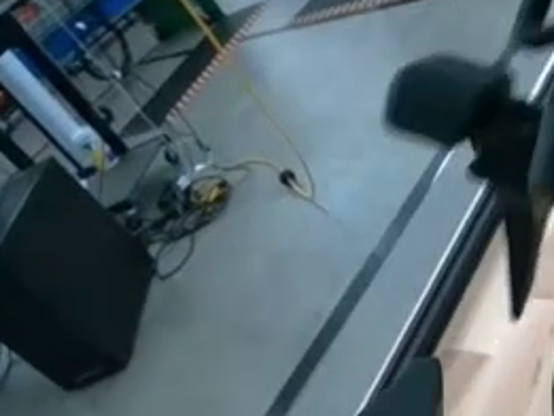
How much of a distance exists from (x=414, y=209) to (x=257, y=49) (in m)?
2.347

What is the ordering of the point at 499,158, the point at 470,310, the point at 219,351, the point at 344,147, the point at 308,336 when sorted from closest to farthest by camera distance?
the point at 499,158 < the point at 470,310 < the point at 308,336 < the point at 219,351 < the point at 344,147

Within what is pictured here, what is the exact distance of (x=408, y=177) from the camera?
7.818 feet

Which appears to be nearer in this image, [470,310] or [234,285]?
[470,310]

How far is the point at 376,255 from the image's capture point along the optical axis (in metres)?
2.142

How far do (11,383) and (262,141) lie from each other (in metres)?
1.423

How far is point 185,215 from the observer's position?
10.219 ft

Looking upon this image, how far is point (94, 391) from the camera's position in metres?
2.475

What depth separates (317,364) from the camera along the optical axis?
75.43 inches

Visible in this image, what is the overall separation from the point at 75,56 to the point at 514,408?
3793 mm

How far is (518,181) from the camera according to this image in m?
0.256

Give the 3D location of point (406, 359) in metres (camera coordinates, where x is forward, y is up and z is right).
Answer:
(0.503, -0.114, 0.096)

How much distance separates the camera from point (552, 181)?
0.196m

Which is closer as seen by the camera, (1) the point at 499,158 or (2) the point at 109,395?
(1) the point at 499,158

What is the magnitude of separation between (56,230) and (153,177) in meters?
1.012

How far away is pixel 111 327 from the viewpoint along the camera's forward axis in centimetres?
251.5

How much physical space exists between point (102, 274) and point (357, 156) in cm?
102.3

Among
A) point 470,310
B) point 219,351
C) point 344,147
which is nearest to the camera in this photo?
point 470,310

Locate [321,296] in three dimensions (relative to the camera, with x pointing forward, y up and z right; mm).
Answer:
(2150, -274, 143)

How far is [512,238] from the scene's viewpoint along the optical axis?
0.279 m

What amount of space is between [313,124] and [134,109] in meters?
1.201

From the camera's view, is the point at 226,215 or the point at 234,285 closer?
the point at 234,285

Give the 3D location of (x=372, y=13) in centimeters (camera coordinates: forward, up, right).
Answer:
(375.5, 103.6, 52.3)
